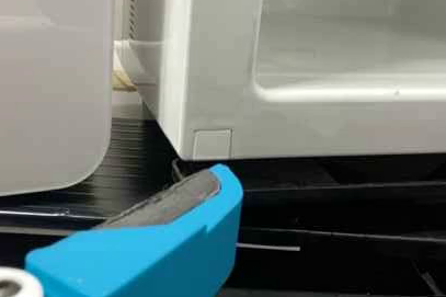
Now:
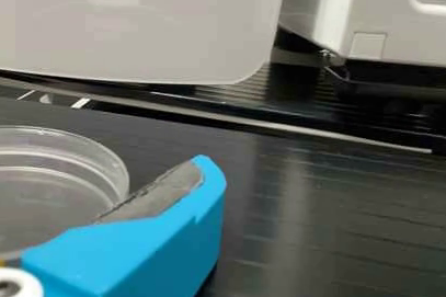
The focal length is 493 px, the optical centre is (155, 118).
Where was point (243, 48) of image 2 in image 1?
[74, 150]
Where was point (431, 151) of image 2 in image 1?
[299, 249]
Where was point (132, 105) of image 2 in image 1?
out of view
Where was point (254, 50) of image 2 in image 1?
[88, 151]
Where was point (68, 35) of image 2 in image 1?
out of view
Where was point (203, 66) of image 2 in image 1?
[27, 175]
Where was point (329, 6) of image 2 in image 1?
[167, 92]
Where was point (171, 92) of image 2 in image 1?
out of view
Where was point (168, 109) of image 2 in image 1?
out of view
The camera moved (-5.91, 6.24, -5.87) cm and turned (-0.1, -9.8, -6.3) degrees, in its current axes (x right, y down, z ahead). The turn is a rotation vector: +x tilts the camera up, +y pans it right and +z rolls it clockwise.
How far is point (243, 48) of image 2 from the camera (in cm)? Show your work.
Same point in image 1: (74, 150)
Lens distortion: small
Corrected for the turn = (74, 150) rotated by (0.1, 9.8, 6.3) degrees = (156, 144)
Disparity in y = 144 − 48 = 96 px
Pixels from centre = 144 − 118 = 26 px
Depth = (focal length × move down − pixels from centre × move ahead) / disparity = (493 × 6.24 − 26 × (-5.87)) / 96 = (3076.32 − (-152.62)) / 96 = 3228.94 / 96 = 33.6 cm
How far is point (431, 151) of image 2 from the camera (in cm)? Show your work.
Same point in image 1: (299, 249)
Lens distortion: small
Corrected for the turn = (299, 249) rotated by (0.1, 9.8, 6.3) degrees = (379, 277)
Disparity in y = 277 − 151 = 126 px
Pixels from centre = 277 − 118 = 159 px
Depth = (focal length × move down − pixels from centre × move ahead) / disparity = (493 × 6.24 − 159 × (-5.87)) / 126 = (3076.32 − (-933.33)) / 126 = 4009.65 / 126 = 31.8 cm
